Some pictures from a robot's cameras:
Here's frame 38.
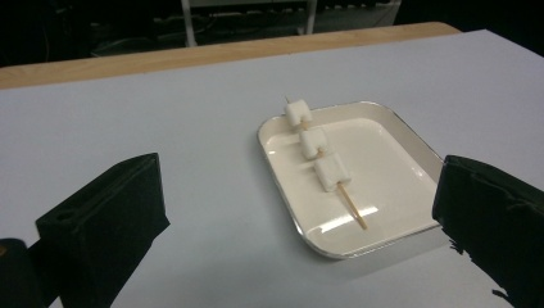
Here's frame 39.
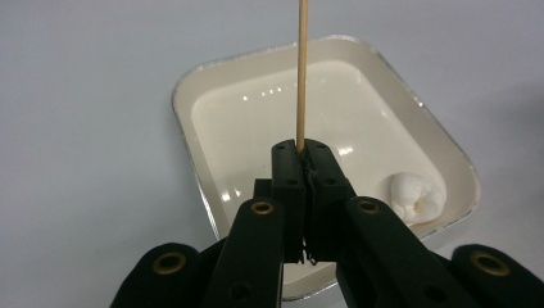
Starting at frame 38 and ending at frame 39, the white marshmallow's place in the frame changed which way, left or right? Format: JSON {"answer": "right"}
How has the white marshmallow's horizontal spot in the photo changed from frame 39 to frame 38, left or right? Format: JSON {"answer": "left"}
